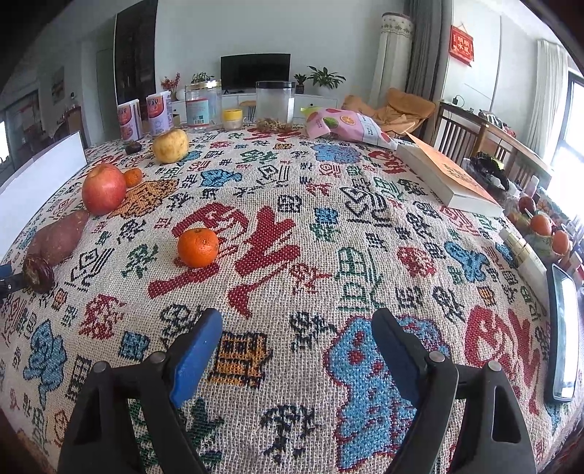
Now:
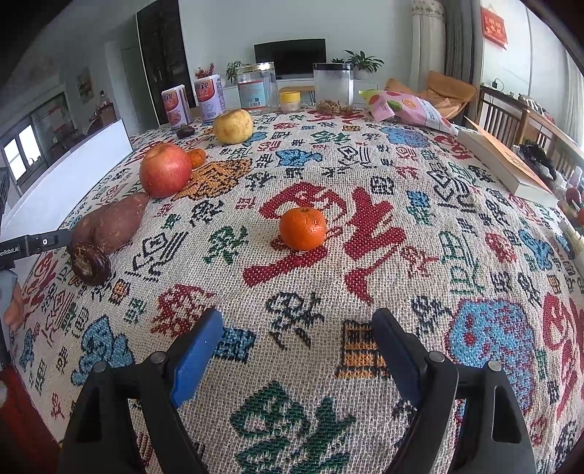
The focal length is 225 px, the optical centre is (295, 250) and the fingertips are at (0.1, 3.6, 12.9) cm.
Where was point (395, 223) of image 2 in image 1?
[292, 241]
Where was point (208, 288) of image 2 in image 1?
[121, 299]
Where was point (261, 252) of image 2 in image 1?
[165, 268]
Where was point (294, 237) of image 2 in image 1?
[186, 256]
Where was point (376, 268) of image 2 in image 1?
[260, 284]
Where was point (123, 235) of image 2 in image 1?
[65, 249]
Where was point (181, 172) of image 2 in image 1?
[115, 192]
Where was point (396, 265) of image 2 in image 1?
[281, 282]
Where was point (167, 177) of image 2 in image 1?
[103, 197]
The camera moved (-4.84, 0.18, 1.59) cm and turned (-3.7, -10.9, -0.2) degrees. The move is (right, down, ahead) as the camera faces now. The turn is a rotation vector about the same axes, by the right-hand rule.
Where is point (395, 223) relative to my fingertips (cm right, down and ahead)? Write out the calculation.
In image 1: (292, 241)
Lens distortion: too large to triangulate
Estimated depth: about 17.1 cm
Right of the camera: about 8.2 cm
Down from the camera: about -2.2 cm
From the fingertips = (right, down, depth) - fingertips = (8.2, -2.2, 17.1) - (0.1, 3.6, 12.9) = (8.1, -5.8, 4.2) cm
Is that point where the fingertips would close? no
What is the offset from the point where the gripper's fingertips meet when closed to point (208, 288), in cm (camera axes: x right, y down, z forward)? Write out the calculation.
In image 1: (121, 299)
Lens distortion: too large to triangulate
Estimated depth: about 14.3 cm
Right of the camera: about -5.9 cm
Down from the camera: about 2.6 cm
From the fingertips = (right, down, depth) - fingertips = (-5.9, 2.6, 14.3) - (0.1, 3.6, 12.9) = (-6.0, -1.0, 1.4) cm
Is that point where the fingertips would close? no
